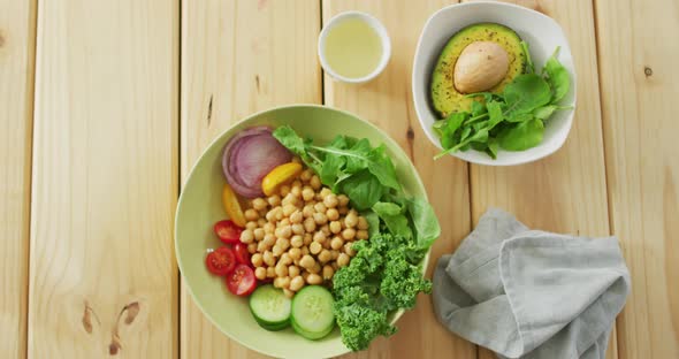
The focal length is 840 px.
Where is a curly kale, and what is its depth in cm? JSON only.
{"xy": [376, 288], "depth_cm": 72.9}
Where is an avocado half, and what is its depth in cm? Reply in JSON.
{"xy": [452, 53], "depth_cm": 77.0}
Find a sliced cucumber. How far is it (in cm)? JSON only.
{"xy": [313, 312], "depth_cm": 73.2}
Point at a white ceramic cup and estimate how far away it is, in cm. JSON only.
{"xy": [371, 24], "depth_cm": 78.9}
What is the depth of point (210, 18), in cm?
81.1
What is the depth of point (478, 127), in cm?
74.8
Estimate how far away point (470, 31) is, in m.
0.772
